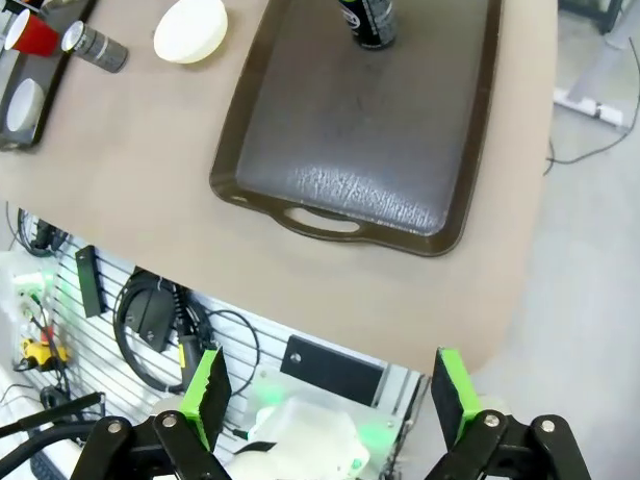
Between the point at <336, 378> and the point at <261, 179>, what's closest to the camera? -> It's the point at <261, 179>.
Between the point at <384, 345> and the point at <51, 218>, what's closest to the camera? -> It's the point at <384, 345>.
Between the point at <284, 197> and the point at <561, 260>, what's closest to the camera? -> It's the point at <284, 197>.
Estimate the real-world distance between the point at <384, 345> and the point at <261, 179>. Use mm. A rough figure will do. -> That's roughly 232mm.
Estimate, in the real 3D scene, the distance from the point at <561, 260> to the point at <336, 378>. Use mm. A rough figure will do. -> Somewhere around 1100mm.
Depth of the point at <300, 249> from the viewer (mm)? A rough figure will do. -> The depth is 416mm.
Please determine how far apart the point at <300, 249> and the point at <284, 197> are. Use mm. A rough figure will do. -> Somewhere around 62mm.
